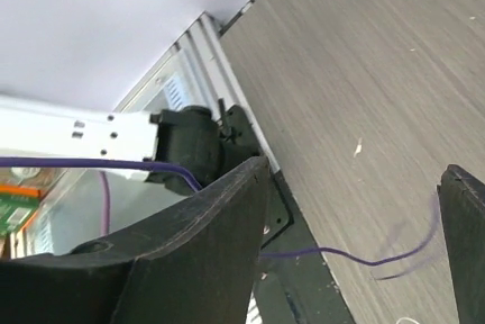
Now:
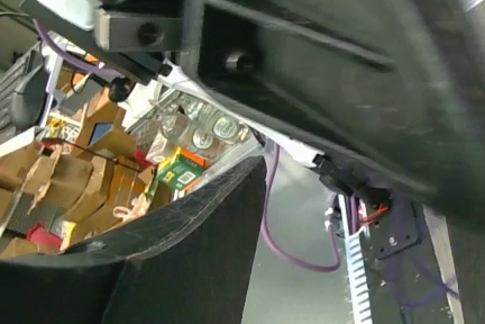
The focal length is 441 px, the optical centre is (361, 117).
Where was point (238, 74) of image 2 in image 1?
moved
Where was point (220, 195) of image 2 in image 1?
on the gripper
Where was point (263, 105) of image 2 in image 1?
moved
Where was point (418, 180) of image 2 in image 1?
moved
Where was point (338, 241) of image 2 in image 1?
hidden
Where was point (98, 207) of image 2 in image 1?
out of view
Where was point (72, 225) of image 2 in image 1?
out of view
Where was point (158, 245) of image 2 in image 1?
on the gripper
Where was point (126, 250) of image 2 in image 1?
on the gripper
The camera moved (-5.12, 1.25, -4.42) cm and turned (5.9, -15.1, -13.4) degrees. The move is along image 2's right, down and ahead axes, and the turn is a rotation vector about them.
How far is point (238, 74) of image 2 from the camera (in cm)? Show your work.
Match in image 1: it moved, so can't triangulate
Depth by eye: about 11.4 cm
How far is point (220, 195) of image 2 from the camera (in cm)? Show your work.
Match in image 1: it moves with the camera, so can't triangulate
Depth by eye: about 10.8 cm
